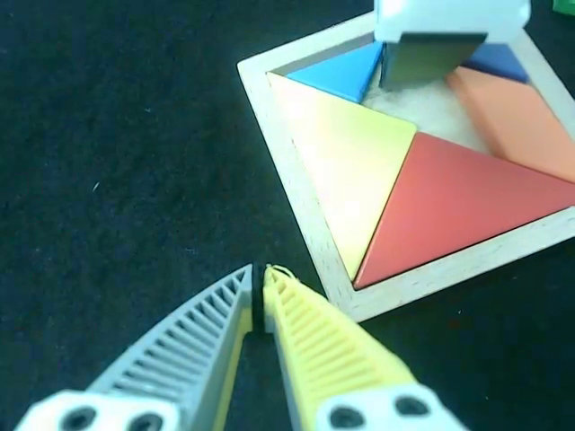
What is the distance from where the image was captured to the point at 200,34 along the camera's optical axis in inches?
7.66

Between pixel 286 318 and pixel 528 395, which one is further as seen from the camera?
pixel 528 395

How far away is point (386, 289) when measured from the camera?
0.154m

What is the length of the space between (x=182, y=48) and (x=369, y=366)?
166 millimetres

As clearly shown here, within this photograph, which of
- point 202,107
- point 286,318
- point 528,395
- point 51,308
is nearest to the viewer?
point 286,318

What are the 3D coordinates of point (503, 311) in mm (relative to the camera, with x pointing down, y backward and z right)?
(37, -149, 82)

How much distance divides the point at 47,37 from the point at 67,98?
39mm

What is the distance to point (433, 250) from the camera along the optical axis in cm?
15.7

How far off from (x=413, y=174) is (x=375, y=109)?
0.034 metres

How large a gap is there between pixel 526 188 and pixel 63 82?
0.679 ft

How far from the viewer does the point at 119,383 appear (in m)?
0.082

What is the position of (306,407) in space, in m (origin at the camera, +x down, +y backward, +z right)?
(0.038, -0.079, 0.006)

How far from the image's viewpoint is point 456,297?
152 millimetres

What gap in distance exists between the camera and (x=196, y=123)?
18.1 cm

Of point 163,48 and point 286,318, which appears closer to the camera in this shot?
point 286,318

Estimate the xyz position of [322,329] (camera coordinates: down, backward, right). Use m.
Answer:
(0.030, -0.101, 0.011)

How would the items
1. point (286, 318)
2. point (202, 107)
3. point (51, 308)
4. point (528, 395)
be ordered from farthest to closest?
point (202, 107), point (51, 308), point (528, 395), point (286, 318)

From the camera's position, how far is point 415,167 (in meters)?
0.167

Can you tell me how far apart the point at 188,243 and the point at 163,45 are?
0.098 meters

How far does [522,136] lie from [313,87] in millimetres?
89

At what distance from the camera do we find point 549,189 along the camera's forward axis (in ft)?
0.526

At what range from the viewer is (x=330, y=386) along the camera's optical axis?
8.3cm

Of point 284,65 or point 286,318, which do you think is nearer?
point 286,318
